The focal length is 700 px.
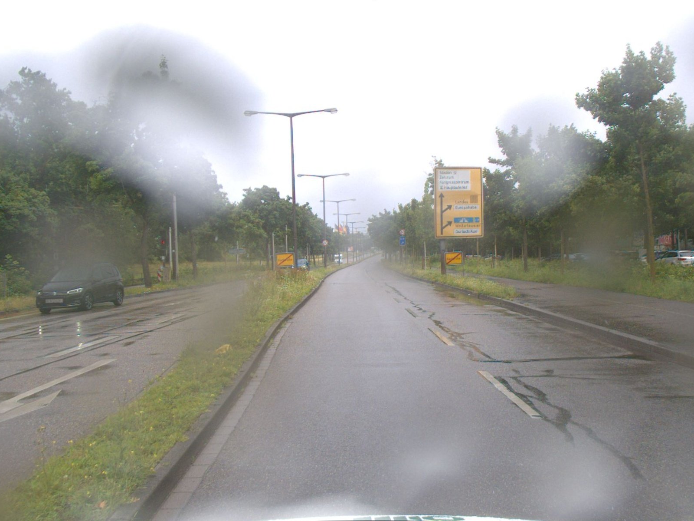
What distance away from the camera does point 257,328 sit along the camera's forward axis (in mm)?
13057

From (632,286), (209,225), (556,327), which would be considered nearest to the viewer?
(556,327)

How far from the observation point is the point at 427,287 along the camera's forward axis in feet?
127

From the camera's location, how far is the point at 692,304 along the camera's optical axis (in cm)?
1698

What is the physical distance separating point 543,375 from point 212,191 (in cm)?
4838

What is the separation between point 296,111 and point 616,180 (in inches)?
916

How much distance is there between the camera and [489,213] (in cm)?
4510

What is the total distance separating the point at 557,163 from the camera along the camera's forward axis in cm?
3512

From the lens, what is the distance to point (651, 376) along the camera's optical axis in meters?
8.84

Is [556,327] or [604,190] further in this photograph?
[604,190]

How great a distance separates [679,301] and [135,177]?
1206 inches

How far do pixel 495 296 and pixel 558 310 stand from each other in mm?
7057

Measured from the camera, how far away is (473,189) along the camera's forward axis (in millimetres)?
43471

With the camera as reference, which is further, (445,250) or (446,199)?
(446,199)

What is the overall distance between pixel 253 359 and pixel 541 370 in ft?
12.7

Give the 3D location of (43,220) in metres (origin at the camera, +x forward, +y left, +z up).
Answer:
(61.91, 26.42, 3.32)

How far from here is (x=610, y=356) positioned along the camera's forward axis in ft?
34.9

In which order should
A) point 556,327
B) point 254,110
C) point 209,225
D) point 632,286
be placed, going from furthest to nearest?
point 209,225
point 254,110
point 632,286
point 556,327

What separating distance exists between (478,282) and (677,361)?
61.8ft

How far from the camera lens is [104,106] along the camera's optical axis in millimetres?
41994

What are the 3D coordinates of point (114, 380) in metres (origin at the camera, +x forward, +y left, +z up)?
(9.02, 2.95, -1.45)

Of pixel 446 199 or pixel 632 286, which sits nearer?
pixel 632 286

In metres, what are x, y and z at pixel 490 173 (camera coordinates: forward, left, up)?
(45.25, -9.35, 5.37)
